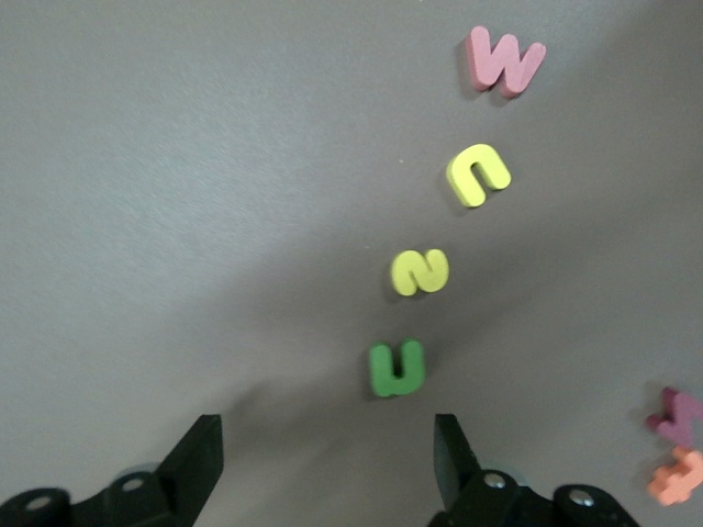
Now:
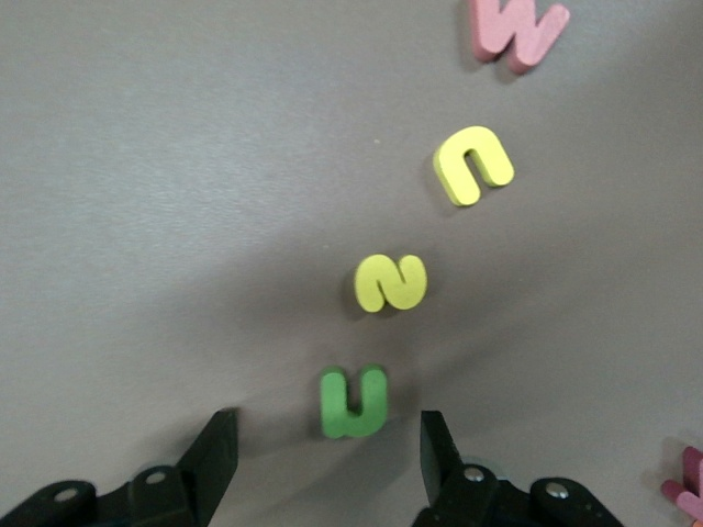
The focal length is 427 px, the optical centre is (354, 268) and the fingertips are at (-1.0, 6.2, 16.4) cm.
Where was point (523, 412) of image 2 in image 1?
[529, 368]
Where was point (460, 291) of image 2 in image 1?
[475, 274]
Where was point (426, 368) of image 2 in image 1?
[454, 336]
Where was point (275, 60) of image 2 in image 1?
[313, 102]
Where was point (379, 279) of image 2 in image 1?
[411, 270]
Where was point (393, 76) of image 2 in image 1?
[410, 108]
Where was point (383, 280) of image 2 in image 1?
[414, 270]
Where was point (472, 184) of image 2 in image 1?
[479, 190]
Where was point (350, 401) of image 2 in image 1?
[394, 367]
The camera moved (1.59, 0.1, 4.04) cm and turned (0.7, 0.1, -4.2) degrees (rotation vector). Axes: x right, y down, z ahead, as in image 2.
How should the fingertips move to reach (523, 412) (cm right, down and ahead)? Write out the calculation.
Match in image 1: (529, 368)
Lens distortion: small
With the camera's turn undone = (529, 368) rotated by (-0.7, -0.1, 4.2) degrees = (521, 386)
Disparity in y = 386 − 412 = -26 px
Pixels from centre = 386 − 268 = 118 px
Depth = (focal length × move down − pixels from centre × move ahead) / disparity = (427 × 0.1 − 118 × 4.04) / (-26) = (42.7 − 476.72) / (-26) = -434.02 / (-26) = 16.7 cm
Right of the camera = (x − centre x) × depth / focal length = (523 − 354) × 16.7 / 427 = 6.6 cm
Down from the camera = (y − centre y) × depth / focal length = (412 − 268) × 16.7 / 427 = 5.6 cm
From the fingertips = (right, down, depth) − fingertips = (6.6, 5.6, 16.7) − (-1.0, 6.2, 16.4) = (7.6, -0.6, 0.3) cm
Between the fingers? no
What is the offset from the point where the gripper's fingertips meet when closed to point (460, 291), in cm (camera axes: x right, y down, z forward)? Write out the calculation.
Match in image 1: (475, 274)
Lens distortion: small
With the camera's turn undone = (475, 274) rotated by (-0.7, -0.1, 4.2) degrees = (473, 288)
Disparity in x = 473 − 460 = 13 px
Pixels from centre = 473 − 354 = 119 px
Depth = (focal length × move right − pixels from centre × move ahead) / disparity = (427 × 1.59 − 119 × 4.04) / 13 = (678.93 − 480.76) / 13 = 198.17 / 13 = 15.2 cm
Right of the camera = (x − centre x) × depth / focal length = (460 − 354) × 15.2 / 427 = 3.8 cm
Down from the camera = (y − centre y) × depth / focal length = (291 − 268) × 15.2 / 427 = 0.8 cm
From the fingertips = (right, down, depth) − fingertips = (3.8, 0.8, 15.2) − (-1.0, 6.2, 16.4) = (4.8, -5.4, -1.2) cm
Between the fingers? no
